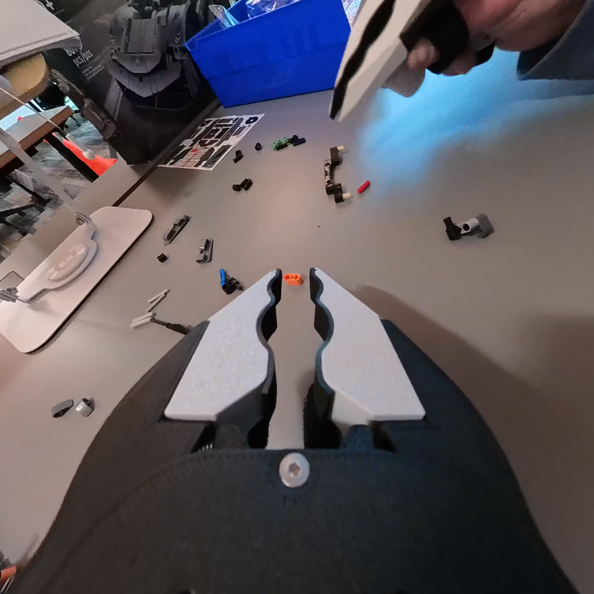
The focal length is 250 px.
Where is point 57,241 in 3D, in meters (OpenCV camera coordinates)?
(-0.401, -0.093, 0.417)

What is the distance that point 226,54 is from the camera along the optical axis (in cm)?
40.3

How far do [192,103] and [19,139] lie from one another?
1.284m

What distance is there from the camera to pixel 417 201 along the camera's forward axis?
0.221 m

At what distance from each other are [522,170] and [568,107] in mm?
90

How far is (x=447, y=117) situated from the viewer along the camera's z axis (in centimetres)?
26.9

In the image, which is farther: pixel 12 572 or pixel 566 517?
pixel 12 572

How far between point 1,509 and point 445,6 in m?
0.490

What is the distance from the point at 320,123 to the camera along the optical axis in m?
0.348

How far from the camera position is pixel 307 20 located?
12.80 inches

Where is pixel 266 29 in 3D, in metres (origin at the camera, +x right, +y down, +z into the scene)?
(-0.043, -0.377, 0.351)

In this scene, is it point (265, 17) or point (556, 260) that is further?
point (265, 17)

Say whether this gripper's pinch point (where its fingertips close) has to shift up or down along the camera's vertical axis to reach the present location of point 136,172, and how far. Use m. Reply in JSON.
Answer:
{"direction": "up", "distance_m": 0.218}

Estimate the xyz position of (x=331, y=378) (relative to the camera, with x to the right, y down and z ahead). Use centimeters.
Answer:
(1.0, 2.4, 7.2)

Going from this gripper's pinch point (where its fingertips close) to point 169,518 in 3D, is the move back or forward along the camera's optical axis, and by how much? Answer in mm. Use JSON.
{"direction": "back", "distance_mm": 109}

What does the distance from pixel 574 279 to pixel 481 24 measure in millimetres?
199

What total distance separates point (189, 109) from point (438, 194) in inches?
21.17

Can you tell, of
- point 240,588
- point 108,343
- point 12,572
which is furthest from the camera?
point 108,343

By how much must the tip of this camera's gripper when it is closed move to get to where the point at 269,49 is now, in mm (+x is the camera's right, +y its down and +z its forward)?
(-42, -355, 221)

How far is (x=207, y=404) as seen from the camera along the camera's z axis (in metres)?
0.065

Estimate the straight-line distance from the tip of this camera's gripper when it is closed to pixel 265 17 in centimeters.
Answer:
41.2

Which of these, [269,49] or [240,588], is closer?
[240,588]

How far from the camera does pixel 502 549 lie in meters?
0.040

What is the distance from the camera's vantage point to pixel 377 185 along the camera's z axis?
24.7 cm

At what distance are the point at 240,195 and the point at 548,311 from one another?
12.24 inches

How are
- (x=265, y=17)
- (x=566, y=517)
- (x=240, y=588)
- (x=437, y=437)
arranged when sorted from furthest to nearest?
(x=265, y=17) → (x=566, y=517) → (x=437, y=437) → (x=240, y=588)

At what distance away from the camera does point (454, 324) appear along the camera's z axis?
16.0 cm
